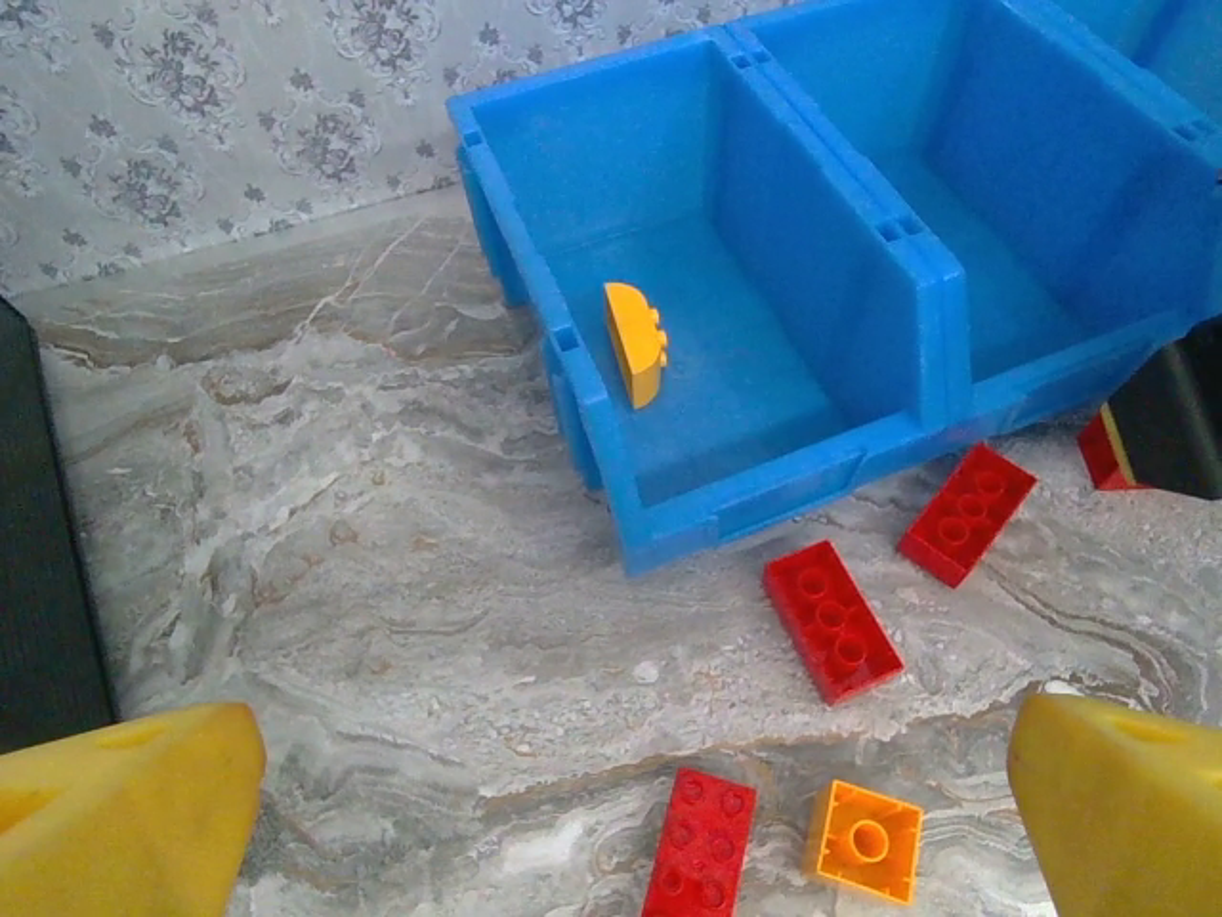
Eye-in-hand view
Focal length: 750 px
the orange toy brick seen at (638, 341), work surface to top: 1.5 in
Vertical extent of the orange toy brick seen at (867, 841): 1.7 in
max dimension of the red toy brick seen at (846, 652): 2.5 in
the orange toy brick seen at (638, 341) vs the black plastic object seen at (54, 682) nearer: the black plastic object
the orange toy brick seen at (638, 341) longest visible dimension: 2.5 in
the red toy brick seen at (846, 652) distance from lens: 12.5 in
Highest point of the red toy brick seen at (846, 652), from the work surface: 0.9 in
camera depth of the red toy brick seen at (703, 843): 11.0 in
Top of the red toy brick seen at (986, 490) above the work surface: 0.9 in
